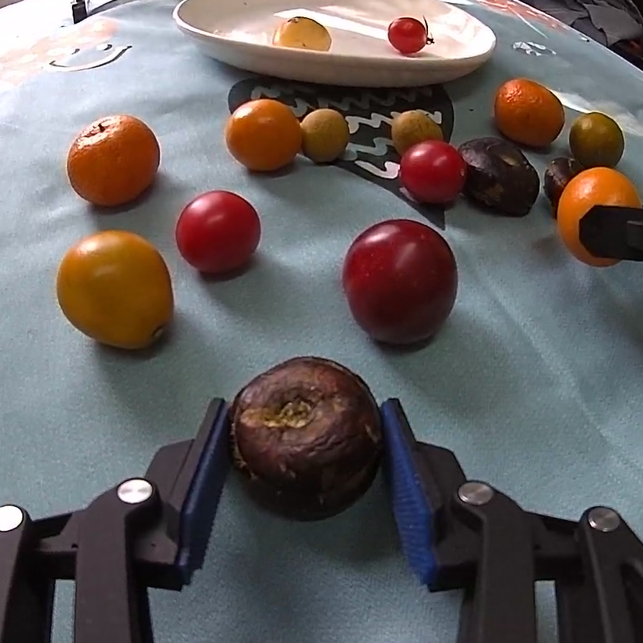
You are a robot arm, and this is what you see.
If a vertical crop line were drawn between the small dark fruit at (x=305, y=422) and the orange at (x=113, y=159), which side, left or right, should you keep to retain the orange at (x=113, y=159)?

left

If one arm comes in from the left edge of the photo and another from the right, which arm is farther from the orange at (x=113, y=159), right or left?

right

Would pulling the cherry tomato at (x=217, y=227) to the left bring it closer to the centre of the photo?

no

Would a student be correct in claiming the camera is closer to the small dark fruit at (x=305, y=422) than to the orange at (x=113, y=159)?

yes

